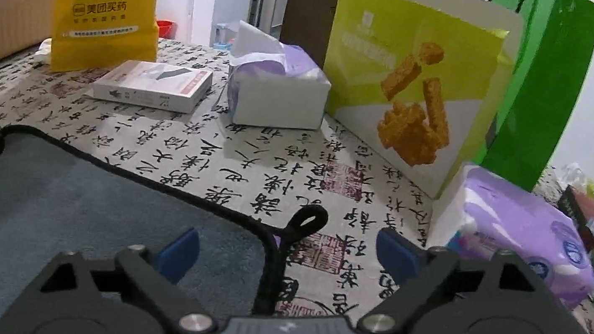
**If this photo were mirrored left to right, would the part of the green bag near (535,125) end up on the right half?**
no

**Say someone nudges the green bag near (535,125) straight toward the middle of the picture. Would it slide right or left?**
left

